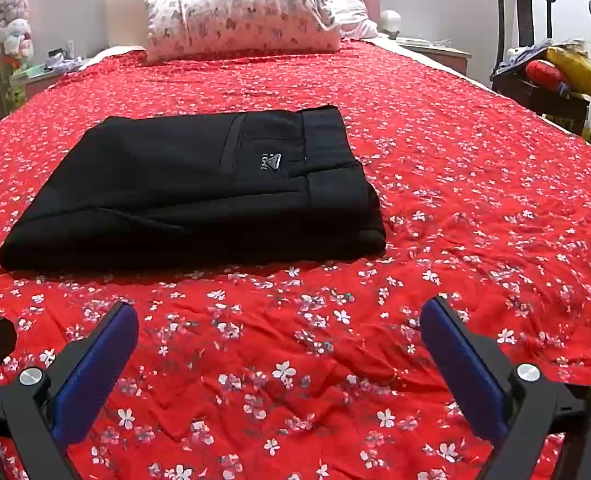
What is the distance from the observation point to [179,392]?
14.5 centimetres

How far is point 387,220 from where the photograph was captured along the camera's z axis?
26.8 centimetres

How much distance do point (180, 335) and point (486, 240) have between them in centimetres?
23.0

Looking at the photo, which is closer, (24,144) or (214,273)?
(214,273)

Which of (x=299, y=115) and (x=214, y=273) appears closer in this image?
(x=214, y=273)

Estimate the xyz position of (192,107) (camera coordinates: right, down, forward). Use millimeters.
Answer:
(-190, -241, 573)

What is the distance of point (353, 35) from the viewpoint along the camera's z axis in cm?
136.9

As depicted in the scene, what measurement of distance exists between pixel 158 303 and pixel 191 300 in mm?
21

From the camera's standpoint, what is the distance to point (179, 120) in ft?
1.11

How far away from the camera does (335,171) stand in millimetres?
254

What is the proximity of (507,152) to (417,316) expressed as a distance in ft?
1.25

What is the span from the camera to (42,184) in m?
0.34

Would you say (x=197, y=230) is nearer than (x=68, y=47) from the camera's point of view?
Yes

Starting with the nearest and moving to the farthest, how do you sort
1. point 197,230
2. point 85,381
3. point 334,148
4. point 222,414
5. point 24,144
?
1. point 85,381
2. point 222,414
3. point 197,230
4. point 334,148
5. point 24,144

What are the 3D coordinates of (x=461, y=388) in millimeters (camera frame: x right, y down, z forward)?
(46, 42, 81)

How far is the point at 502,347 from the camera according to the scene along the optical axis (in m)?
0.16

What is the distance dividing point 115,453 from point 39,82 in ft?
6.17

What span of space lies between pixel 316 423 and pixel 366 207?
0.483ft

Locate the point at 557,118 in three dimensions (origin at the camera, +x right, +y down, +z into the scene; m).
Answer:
(1.312, -0.552, 1.238)

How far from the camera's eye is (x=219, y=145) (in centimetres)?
29.9

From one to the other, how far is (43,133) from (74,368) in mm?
653

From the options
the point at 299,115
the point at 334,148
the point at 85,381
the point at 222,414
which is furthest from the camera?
the point at 299,115

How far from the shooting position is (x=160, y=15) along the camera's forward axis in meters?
0.93
